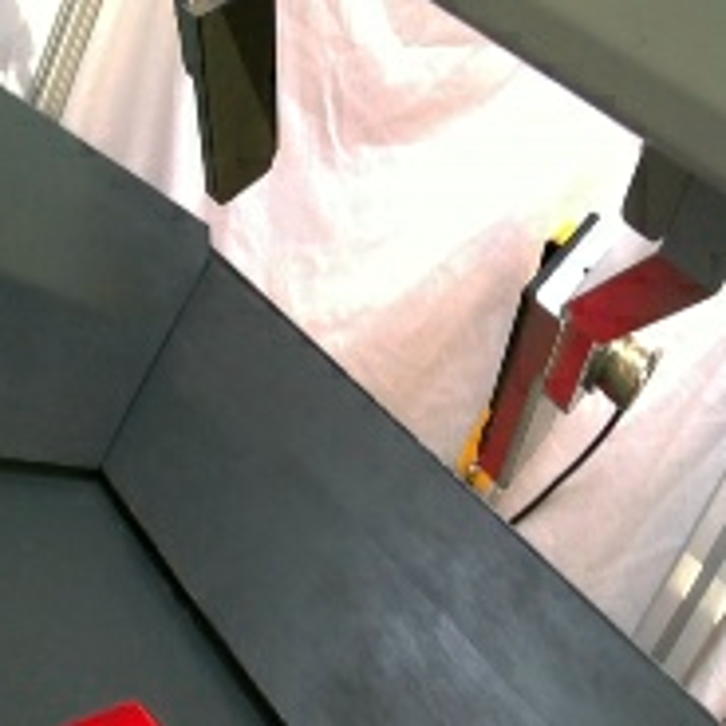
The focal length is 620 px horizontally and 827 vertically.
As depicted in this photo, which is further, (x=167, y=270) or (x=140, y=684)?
(x=167, y=270)

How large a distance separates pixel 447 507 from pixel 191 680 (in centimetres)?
21.0

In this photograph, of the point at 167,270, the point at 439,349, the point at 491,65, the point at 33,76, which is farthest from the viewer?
the point at 33,76

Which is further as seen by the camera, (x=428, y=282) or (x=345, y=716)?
(x=428, y=282)

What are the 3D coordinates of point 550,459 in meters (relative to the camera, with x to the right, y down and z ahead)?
(0.167, 0.066, 0.562)

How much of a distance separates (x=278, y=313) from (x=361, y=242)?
0.484ft

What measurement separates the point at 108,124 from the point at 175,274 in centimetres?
42.2

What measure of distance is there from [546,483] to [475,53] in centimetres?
34.8

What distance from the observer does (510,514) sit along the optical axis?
1.854ft

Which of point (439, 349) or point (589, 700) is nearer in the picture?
point (589, 700)

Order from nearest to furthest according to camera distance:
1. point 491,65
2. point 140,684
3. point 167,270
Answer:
point 140,684, point 167,270, point 491,65

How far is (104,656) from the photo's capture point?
1.083 feet

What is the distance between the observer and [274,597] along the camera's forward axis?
41.6 cm

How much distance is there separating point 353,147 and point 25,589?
1.660 ft

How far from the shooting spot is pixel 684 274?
93 millimetres

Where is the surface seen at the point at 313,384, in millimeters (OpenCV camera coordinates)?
(-43, 14, 530)

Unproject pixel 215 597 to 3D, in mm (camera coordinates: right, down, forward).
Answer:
(-102, 121, 413)

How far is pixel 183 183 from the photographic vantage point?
0.831m

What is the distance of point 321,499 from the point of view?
465mm

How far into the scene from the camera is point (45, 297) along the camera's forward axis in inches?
17.31

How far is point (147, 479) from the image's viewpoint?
0.464 metres

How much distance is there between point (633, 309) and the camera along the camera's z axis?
9.8 centimetres

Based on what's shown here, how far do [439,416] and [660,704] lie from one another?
27.1cm
